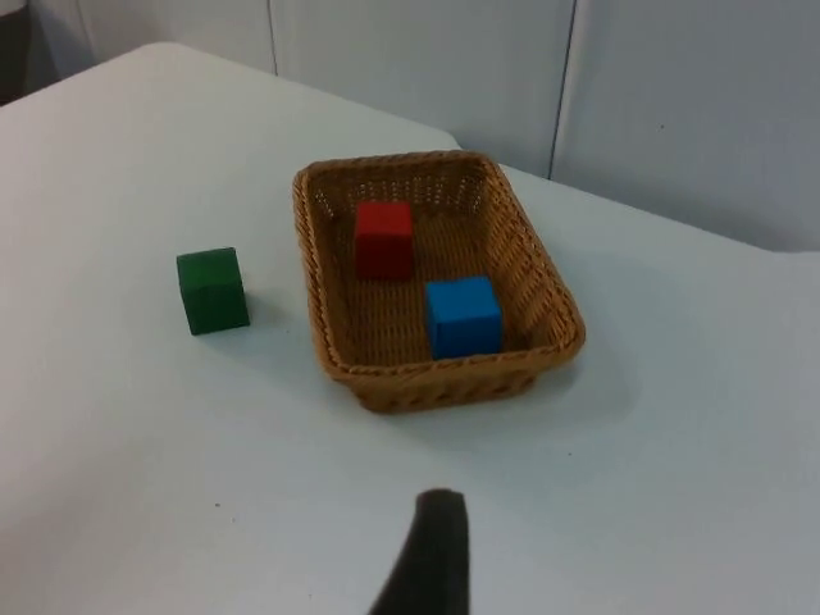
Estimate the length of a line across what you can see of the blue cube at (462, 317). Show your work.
True span ≈ 5.5 cm
Edge pixels: (427, 321), (500, 313)
Span in the image = sqrt((500 - 427)^2 + (321 - 313)^2) = 73 px
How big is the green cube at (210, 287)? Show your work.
True span ≈ 6.6 cm
Edge pixels: (204, 252), (219, 330)
Span in the image = sqrt((219 - 204)^2 + (330 - 252)^2) = 79 px
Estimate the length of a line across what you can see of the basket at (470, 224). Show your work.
True span ≈ 19.4 cm
Edge pixels: (309, 295), (548, 258)
Span in the image = sqrt((548 - 309)^2 + (295 - 258)^2) = 242 px
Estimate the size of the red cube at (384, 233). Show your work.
True span ≈ 6.6 cm
Edge pixels: (384, 203), (384, 278)
Span in the image = 278 - 203 = 75 px
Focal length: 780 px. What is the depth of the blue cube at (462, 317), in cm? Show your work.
Distance from the camera = focal length * true span / span in the image = 780 * 5.5 / 73 = 58.8 cm
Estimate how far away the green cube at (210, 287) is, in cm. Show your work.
Distance from the camera = focal length * true span / span in the image = 780 * 6.6 / 79 = 65.2 cm
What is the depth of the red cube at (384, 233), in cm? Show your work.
Distance from the camera = focal length * true span / span in the image = 780 * 6.6 / 75 = 68.6 cm
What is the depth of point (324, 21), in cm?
93.2
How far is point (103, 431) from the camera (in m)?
0.574
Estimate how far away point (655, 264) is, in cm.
73.1
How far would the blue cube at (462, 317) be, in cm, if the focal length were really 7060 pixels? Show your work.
Distance from the camera = focal length * true span / span in the image = 7060 * 5.5 / 73 = 531.9 cm
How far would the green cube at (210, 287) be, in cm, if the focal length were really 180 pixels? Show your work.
Distance from the camera = focal length * true span / span in the image = 180 * 6.6 / 79 = 15.0 cm
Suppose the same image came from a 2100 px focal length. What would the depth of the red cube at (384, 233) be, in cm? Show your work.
Distance from the camera = focal length * true span / span in the image = 2100 * 6.6 / 75 = 184.8 cm
